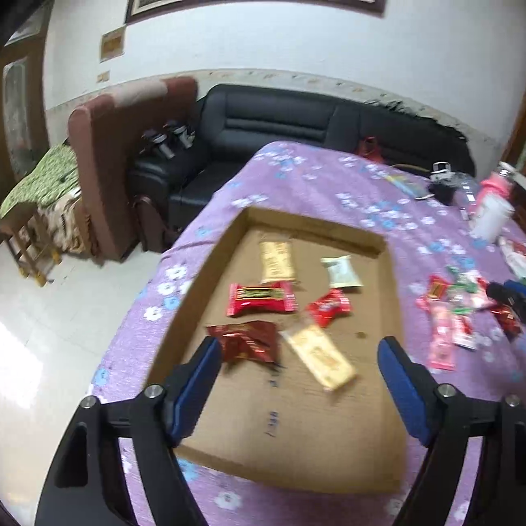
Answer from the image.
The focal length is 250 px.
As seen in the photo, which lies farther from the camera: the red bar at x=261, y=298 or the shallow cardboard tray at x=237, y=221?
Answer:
the shallow cardboard tray
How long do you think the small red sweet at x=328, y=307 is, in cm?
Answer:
4.3 centimeters
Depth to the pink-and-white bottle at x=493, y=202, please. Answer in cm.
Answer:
42.6 centimeters
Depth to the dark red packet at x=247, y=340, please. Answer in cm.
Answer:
19.5 centimeters
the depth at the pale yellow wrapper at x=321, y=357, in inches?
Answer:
8.5 inches
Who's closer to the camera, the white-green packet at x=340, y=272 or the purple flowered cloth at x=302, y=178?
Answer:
the white-green packet
